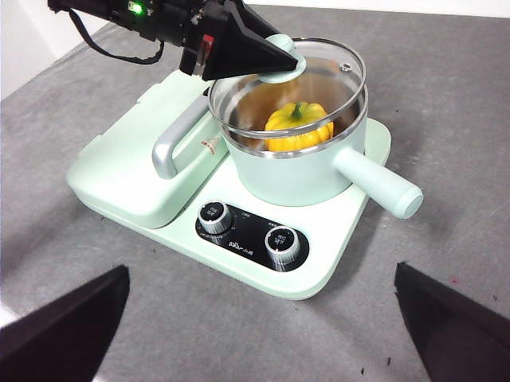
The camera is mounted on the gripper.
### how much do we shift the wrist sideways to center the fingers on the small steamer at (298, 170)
Right: 35 millimeters.

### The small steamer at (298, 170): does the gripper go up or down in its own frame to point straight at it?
Down.

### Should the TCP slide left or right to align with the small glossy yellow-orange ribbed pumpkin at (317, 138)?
Right.

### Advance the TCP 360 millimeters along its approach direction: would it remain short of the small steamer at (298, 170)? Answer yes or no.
No.

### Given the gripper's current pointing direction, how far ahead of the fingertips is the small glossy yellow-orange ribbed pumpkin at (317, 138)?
229 millimeters.

